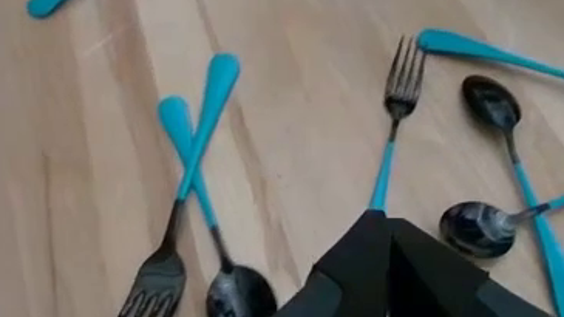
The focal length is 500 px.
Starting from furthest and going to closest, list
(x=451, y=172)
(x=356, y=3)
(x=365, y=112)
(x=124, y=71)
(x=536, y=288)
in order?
1. (x=356, y=3)
2. (x=124, y=71)
3. (x=365, y=112)
4. (x=451, y=172)
5. (x=536, y=288)

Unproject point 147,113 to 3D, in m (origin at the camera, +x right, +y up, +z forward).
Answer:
(-0.083, 0.028, 0.326)

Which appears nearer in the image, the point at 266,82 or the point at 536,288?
the point at 536,288

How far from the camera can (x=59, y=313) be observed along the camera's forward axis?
0.869ft

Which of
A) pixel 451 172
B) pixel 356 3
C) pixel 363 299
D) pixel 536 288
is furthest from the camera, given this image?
pixel 356 3

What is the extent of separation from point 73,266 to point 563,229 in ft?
0.89

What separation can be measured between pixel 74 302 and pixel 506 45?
316 mm

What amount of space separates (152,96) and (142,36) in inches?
2.16

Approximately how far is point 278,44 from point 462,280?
302 millimetres

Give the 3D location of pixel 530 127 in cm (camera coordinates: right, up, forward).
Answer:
(16.2, 2.0, 30.9)

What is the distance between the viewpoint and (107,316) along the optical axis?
263 millimetres

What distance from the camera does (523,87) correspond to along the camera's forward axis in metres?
0.33

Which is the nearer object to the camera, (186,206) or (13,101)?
(186,206)

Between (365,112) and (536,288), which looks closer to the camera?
(536,288)

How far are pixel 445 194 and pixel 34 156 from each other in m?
0.24

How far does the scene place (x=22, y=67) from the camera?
0.35 meters

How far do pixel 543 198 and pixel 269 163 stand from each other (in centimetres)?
16.5

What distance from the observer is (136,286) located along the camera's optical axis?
267mm

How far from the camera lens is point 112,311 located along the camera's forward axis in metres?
0.26

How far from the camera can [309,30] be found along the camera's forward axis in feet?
1.18

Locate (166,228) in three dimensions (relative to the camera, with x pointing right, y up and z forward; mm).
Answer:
(-61, -37, 283)

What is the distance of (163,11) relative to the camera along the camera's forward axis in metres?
0.37

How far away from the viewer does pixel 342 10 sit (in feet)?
1.21
